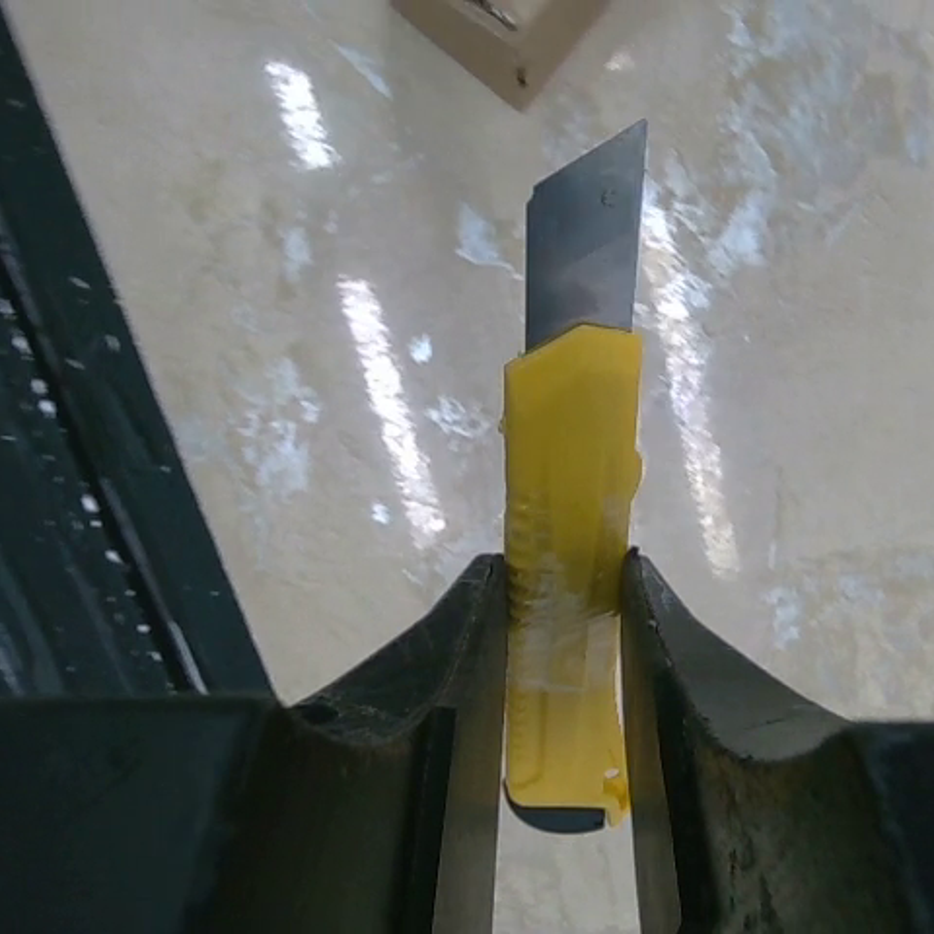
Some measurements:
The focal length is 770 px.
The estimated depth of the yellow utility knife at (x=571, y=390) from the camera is 12 centimetres.
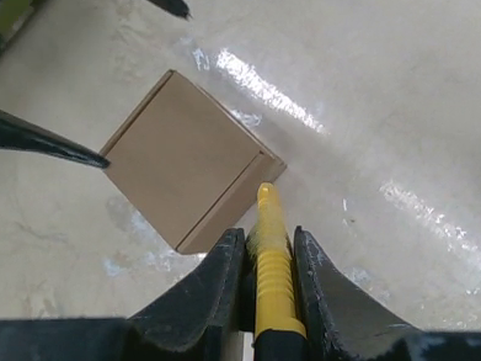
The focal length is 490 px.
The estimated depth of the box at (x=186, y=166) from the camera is 38 centimetres.
